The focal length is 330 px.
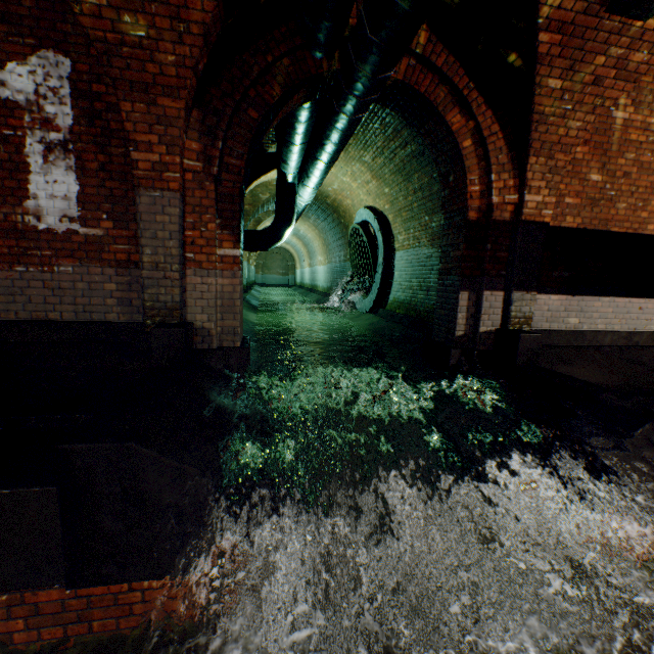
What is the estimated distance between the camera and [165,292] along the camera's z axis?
12.9ft

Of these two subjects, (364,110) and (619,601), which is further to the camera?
(364,110)

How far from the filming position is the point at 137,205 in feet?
12.2

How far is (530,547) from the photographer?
9.56ft

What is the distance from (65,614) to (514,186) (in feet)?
21.0

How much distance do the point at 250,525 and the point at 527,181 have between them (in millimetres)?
5243

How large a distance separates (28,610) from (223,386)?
212cm

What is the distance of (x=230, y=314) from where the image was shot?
171 inches

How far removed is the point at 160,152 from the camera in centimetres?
366

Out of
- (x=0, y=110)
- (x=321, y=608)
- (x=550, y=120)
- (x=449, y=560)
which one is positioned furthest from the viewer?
(x=550, y=120)

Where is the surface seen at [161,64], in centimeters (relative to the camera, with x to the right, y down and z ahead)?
(-171, -271, 338)

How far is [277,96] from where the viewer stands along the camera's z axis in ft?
13.2

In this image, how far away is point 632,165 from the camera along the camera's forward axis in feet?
16.7

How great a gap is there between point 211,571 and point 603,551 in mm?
3541

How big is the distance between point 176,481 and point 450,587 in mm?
2453

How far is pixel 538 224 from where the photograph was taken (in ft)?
15.4

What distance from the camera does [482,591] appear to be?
2766 mm

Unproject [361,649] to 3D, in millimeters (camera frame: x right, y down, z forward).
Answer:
(312, 2939, 2980)

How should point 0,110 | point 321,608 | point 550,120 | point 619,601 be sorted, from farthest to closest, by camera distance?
point 550,120 → point 0,110 → point 619,601 → point 321,608

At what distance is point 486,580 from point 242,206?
4944 millimetres

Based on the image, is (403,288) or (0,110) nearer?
(0,110)

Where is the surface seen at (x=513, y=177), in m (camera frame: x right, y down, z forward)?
(2.62, -2.10, 4.60)

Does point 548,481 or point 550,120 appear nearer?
point 548,481
